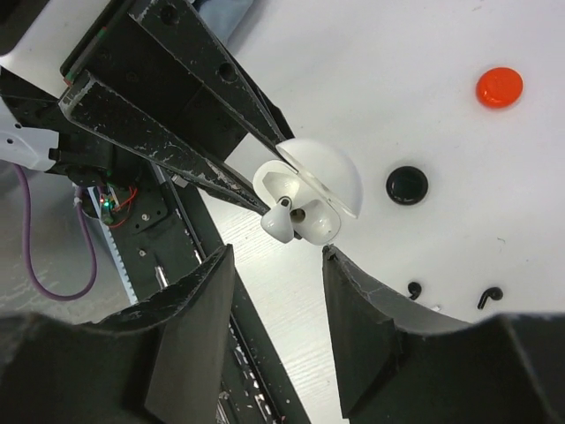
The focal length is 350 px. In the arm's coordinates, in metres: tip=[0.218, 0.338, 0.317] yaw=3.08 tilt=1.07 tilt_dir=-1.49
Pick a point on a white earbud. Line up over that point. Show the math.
White earbud: at (275, 221)
Going straight down, the gripper lands at: (336, 264)
Error right in the picture ~ 0.000 m
Error up in the picture ~ 0.013 m
Picture right, in the arm's axes = (cos(yaw), sin(yaw)) = (cos(3.08), sin(3.08)) = (-0.998, 0.062)
Picture up, in the arm's axes = (-sin(yaw), cos(yaw)) = (-0.062, -0.998)
Move = error right * picture right + error up * picture up = 0.000 * (-0.998, 0.062) + 0.013 * (-0.062, -0.998) = (-0.001, -0.013) m
New position = tip + move = (0.218, 0.338) + (-0.001, -0.013) = (0.217, 0.325) m
Length of the move = sqrt((-0.001)**2 + (-0.013)**2) = 0.013 m
Lined up already (within 0.02 m)? 0.013 < 0.02, so yes
